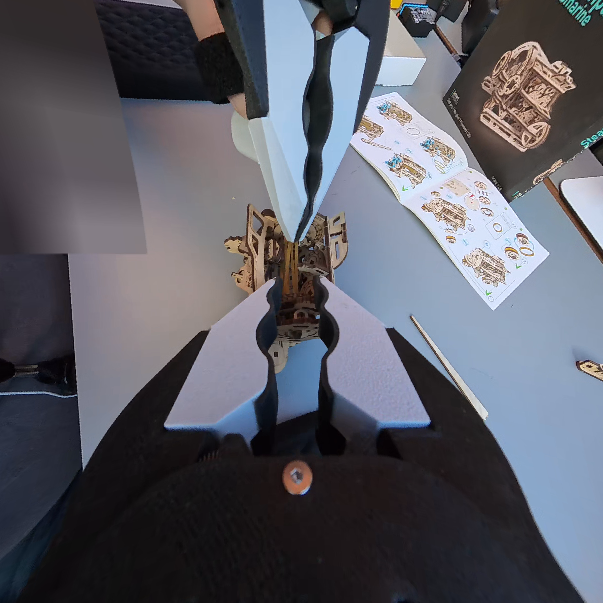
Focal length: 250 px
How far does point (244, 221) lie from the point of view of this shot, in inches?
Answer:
The distance from the camera to point (244, 221) is 9.3 inches.
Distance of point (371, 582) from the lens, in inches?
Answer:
The z-distance from the camera to point (371, 582) is 1.5 inches.
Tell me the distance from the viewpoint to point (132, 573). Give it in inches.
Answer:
The range from the camera to point (132, 573) is 1.5 inches.
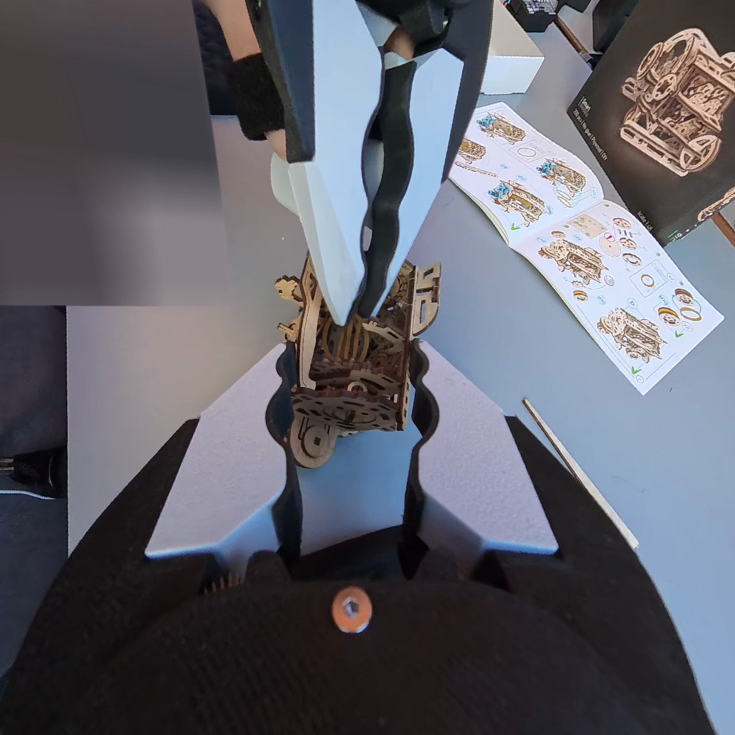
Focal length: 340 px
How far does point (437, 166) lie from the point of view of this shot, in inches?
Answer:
The distance from the camera to point (437, 166) is 5.5 inches.
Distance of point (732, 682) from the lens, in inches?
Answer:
The z-distance from the camera to point (732, 682) is 7.5 inches.
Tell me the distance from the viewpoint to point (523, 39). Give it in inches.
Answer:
The range from the camera to point (523, 39) is 15.1 inches.
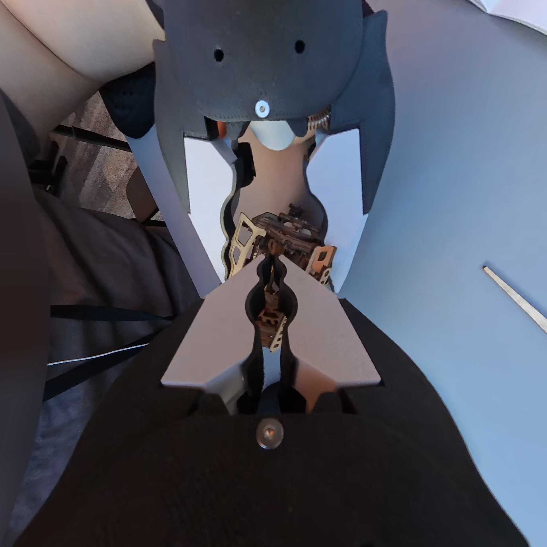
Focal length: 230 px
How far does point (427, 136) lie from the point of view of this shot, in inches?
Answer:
The distance from the camera to point (427, 136) is 5.7 inches.
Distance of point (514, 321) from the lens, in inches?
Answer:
The z-distance from the camera to point (514, 321) is 5.6 inches.
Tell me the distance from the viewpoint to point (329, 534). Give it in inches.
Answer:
The range from the camera to point (329, 534) is 1.5 inches.
